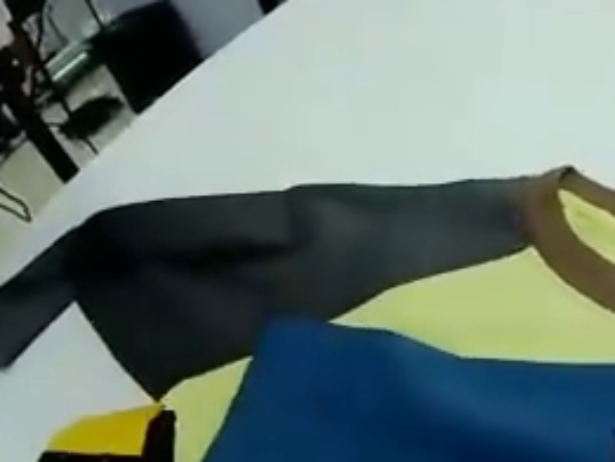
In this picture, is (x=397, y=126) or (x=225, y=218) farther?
(x=397, y=126)

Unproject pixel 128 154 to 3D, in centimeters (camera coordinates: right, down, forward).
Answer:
(-17.4, -7.0, 45.3)

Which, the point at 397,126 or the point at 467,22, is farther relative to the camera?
the point at 467,22

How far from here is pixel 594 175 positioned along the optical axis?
0.22 metres

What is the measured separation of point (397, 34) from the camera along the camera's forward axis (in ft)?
1.35

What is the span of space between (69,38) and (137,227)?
4288mm

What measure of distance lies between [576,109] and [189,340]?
9.98 inches

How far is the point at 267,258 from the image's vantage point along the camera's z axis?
263mm

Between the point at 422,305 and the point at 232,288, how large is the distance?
0.10 meters

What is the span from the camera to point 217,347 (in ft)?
0.78

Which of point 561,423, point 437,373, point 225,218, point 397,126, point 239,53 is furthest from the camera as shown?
point 239,53

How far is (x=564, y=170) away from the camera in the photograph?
219mm

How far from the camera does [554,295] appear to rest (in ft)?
0.60

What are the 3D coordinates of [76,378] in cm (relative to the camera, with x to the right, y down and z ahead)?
(-14.1, 8.9, 26.8)

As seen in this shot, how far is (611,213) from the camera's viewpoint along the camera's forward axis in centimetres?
19.3

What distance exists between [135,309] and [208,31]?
210.6 cm

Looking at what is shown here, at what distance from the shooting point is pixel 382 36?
16.51 inches

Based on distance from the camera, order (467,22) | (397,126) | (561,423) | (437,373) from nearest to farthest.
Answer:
(561,423) < (437,373) < (397,126) < (467,22)

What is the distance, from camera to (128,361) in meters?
0.26

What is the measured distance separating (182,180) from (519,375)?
0.28m

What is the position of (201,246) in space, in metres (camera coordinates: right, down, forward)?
(-0.060, 0.009, 0.278)

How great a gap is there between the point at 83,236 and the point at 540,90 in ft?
1.05

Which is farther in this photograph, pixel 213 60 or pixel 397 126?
pixel 213 60
